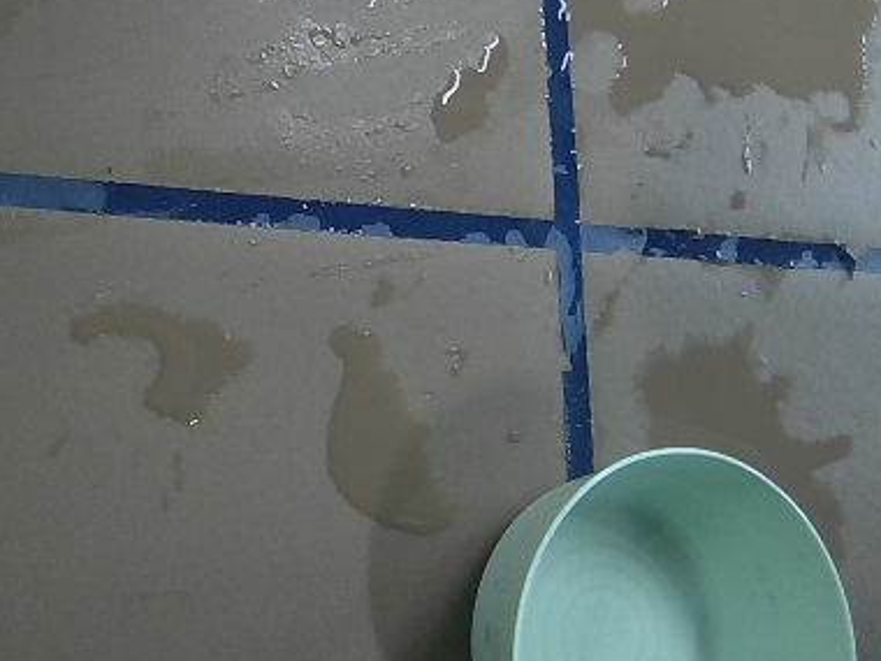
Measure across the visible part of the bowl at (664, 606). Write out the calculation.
Actual size: about 11.4 cm
Opposite edges: (478, 596), (845, 596)
Apparent size = 845 - 478 = 367 px
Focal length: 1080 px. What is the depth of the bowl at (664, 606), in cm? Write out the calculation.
Depth = focal length * actual size / apparent size = 1080 * 11.4 / 367 = 33.5 cm
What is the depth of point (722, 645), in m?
0.348
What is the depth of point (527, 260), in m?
0.366
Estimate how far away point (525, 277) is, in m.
0.364
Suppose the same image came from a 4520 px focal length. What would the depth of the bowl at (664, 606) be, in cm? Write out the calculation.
Depth = focal length * actual size / apparent size = 4520 * 11.4 / 367 = 140.4 cm
